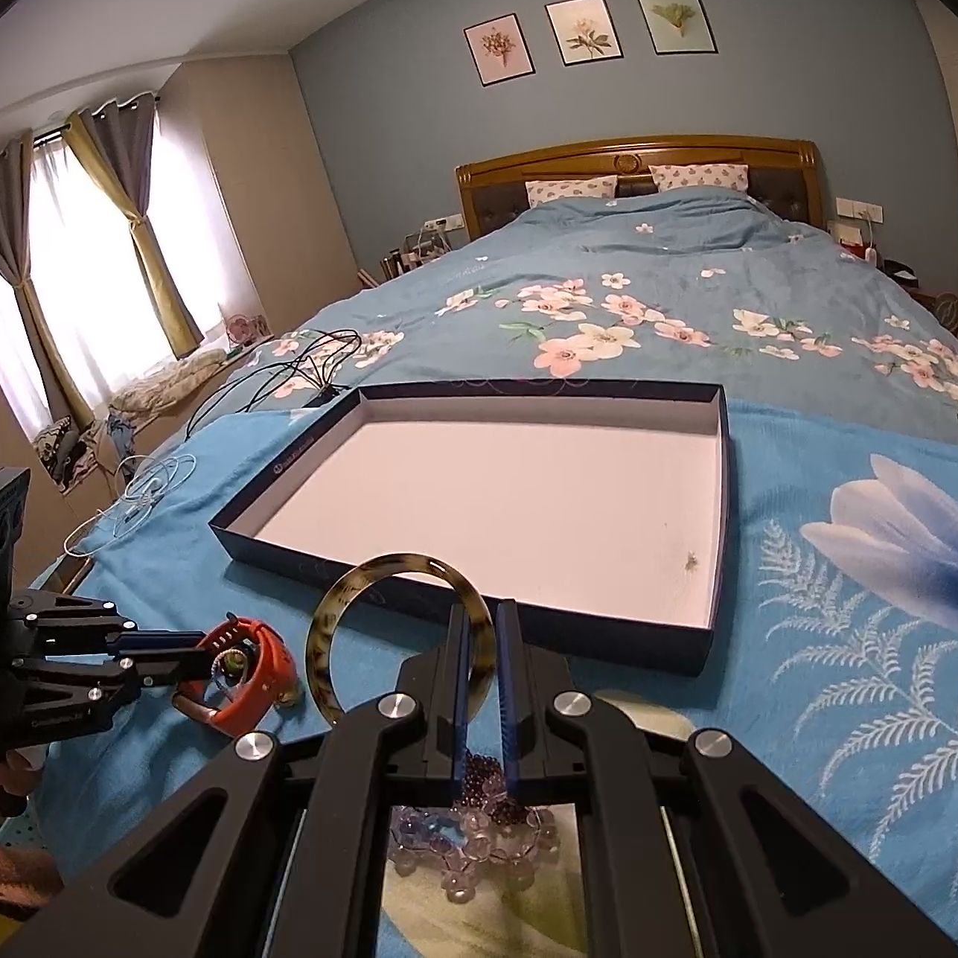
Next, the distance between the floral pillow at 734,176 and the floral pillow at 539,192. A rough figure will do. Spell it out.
Nine hundred four millimetres
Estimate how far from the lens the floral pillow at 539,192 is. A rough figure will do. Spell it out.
One thousand seven hundred fifty-eight millimetres
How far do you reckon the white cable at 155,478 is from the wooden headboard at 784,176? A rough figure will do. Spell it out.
Two thousand three hundred seventeen millimetres
